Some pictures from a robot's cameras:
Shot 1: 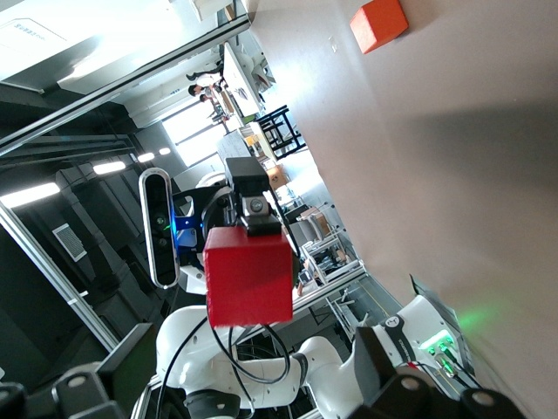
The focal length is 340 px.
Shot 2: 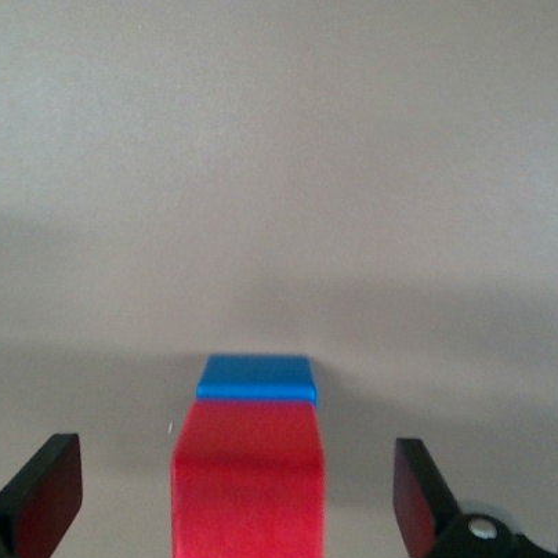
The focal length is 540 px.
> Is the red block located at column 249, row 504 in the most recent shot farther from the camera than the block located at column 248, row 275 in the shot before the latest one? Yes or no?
no
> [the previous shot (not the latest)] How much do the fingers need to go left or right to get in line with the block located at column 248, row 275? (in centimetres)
left by 1.2 cm
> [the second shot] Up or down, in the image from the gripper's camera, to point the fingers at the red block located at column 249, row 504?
down
